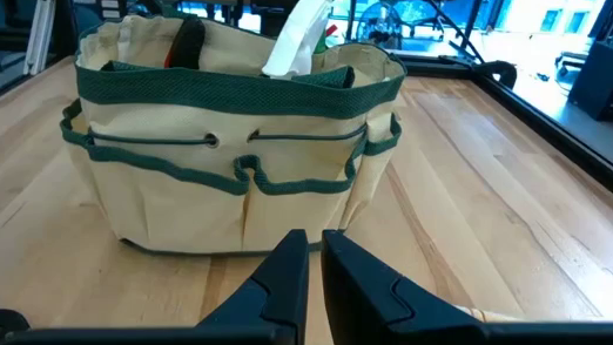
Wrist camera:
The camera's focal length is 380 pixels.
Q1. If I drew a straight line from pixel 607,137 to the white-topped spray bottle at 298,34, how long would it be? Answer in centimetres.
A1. 309.2 centimeters

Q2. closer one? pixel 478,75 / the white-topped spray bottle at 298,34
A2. the white-topped spray bottle at 298,34

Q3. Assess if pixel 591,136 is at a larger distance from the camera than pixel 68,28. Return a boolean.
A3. true

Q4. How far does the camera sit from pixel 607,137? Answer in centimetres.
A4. 258.7 centimeters

